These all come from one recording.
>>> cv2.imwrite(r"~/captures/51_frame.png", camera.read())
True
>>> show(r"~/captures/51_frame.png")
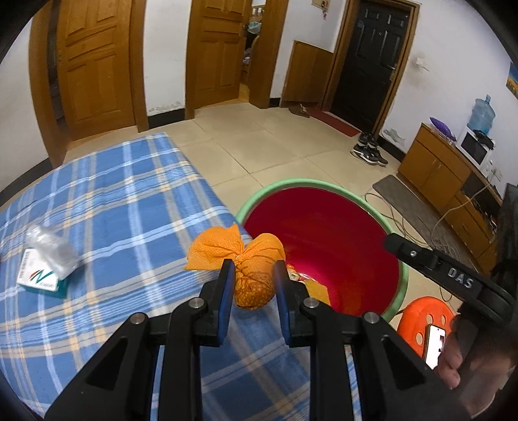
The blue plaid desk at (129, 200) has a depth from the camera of 8.3 in.
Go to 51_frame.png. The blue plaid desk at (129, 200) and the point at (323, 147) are 66.0 in apart.
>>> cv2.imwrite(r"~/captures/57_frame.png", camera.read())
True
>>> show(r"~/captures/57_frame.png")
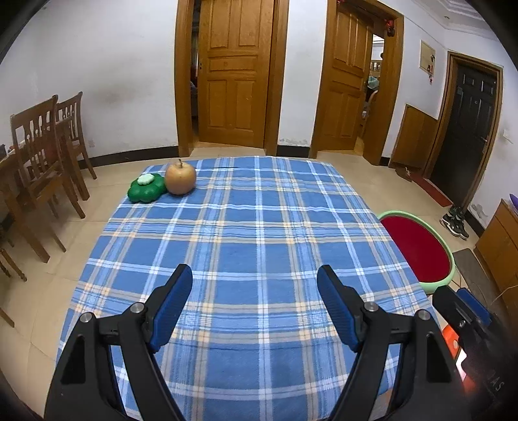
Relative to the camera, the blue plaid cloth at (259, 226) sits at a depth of 13.2 in.
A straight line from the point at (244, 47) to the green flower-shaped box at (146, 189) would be 76.8 in long.
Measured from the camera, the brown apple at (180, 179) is 14.3 in away.
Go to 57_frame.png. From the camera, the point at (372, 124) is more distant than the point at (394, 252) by 68.0 in.
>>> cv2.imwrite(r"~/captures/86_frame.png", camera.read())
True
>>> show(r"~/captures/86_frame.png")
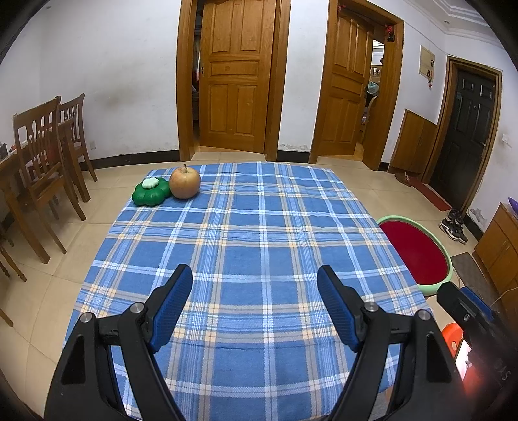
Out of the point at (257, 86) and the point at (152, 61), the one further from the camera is the point at (257, 86).
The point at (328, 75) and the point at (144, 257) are 80.0 in apart.
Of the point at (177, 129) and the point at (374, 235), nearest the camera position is the point at (374, 235).
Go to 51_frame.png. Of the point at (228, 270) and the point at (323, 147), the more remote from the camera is the point at (323, 147).
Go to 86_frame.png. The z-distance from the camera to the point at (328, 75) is 58.1 in.
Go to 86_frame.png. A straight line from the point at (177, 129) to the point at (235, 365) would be 77.0 in long.
